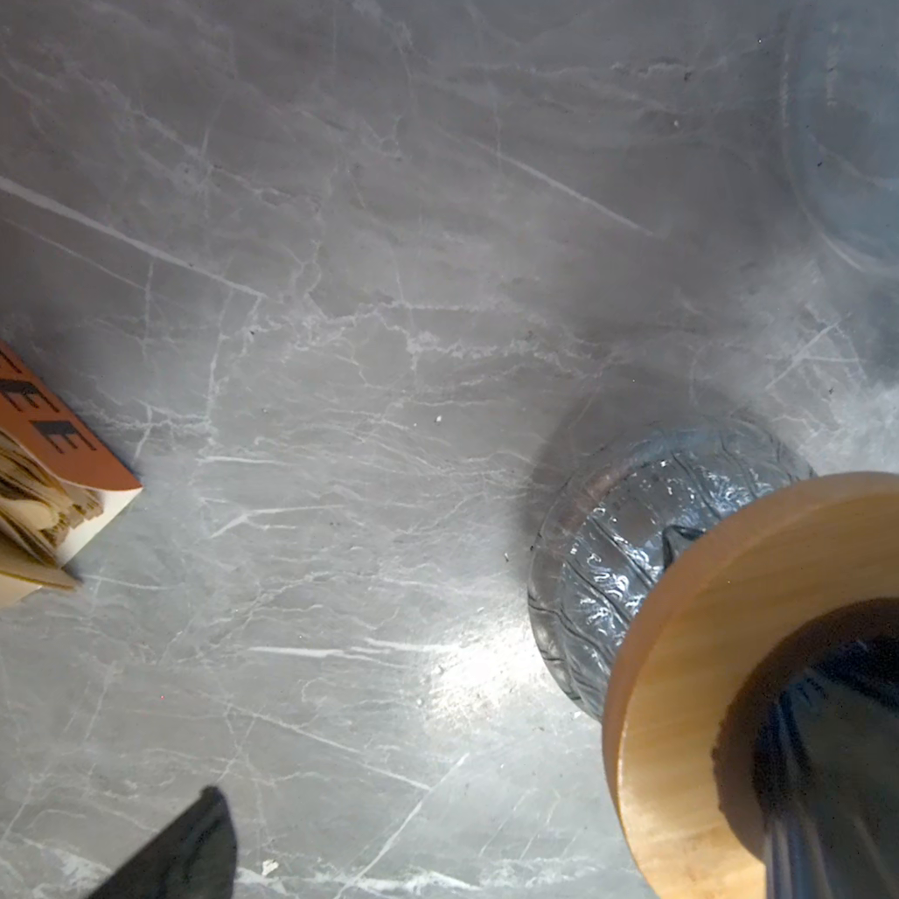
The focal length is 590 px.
How far must you still advance to be level with the round wooden collar at (861, 554)?

about 0.029 metres

Lateral offset, tool tip to the round wooden collar at (861, 554)?

right by 0.063 metres

